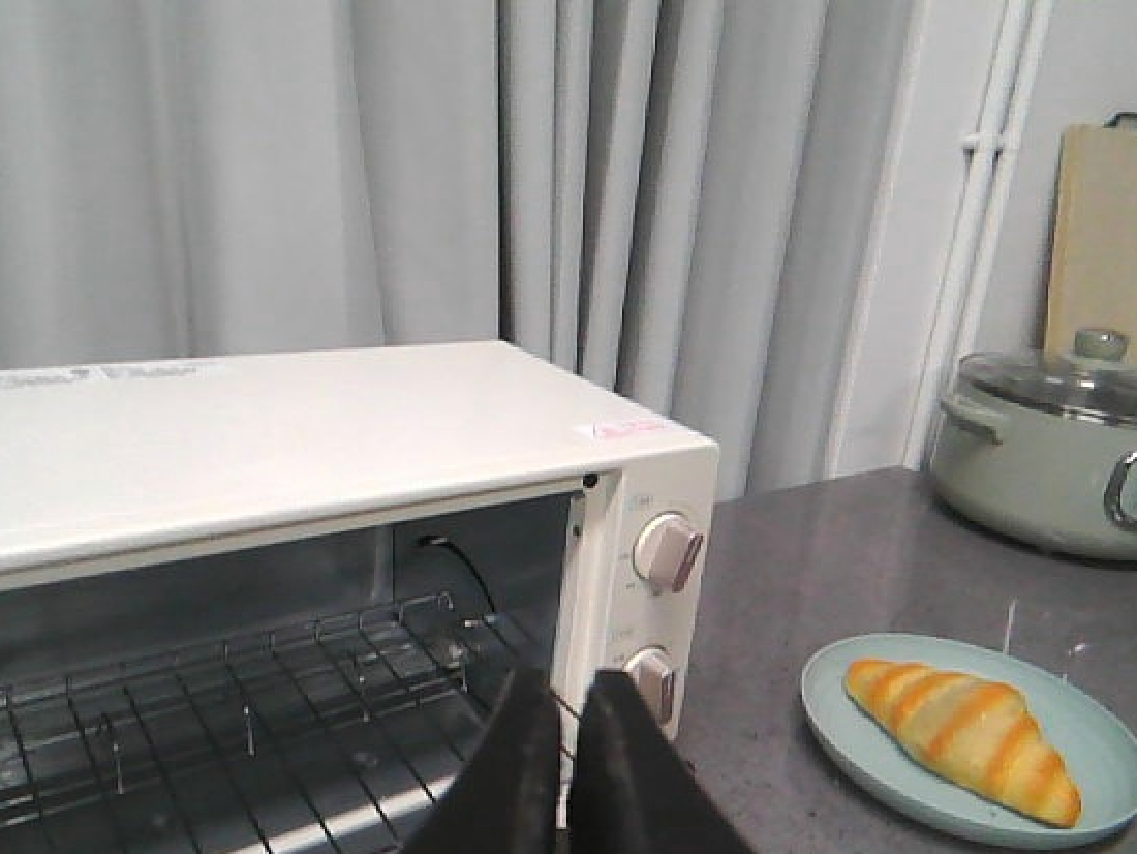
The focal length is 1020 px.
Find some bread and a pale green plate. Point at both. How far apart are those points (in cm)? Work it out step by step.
Bread: pixel (970, 728), depth ≈ 57.9 cm
Pale green plate: pixel (1102, 755), depth ≈ 62.2 cm
Gap in the image plane ≈ 10.0 cm
Depth gap = 62.2 - 57.9 = 4.3 cm
Straight-line distance = √(gap in the image plane² + depth gap²) = √(10.0² + 4.3²) = 10.9 cm
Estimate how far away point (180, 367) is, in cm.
52.0
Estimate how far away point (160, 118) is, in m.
0.623
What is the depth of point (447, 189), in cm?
74.5
